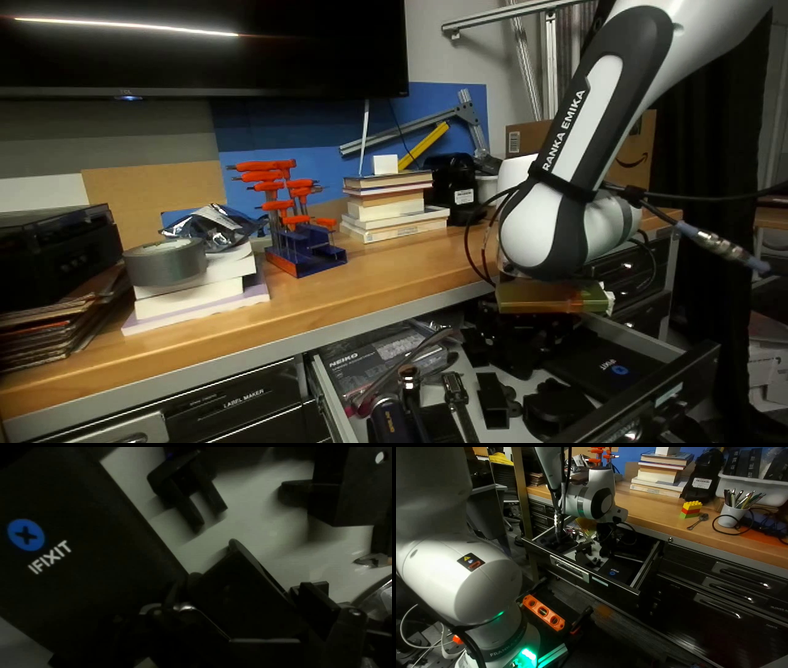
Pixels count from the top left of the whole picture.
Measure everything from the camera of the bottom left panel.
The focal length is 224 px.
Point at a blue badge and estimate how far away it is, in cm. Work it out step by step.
Position in the image: (34, 528)
Opposite edges: (26, 518), (26, 550)
Apparent span = 550 − 518 = 32 px
Actual span ≈ 2.2 cm
Distance = focal length × actual span / apparent span = 224 × 2.2 / 32 = 15.4 cm
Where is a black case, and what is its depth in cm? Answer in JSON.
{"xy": [91, 502], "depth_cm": 14.4}
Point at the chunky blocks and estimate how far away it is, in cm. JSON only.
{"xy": [346, 505], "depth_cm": 13.6}
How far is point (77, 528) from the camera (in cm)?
14.8
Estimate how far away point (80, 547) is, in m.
0.153
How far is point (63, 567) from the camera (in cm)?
15.7
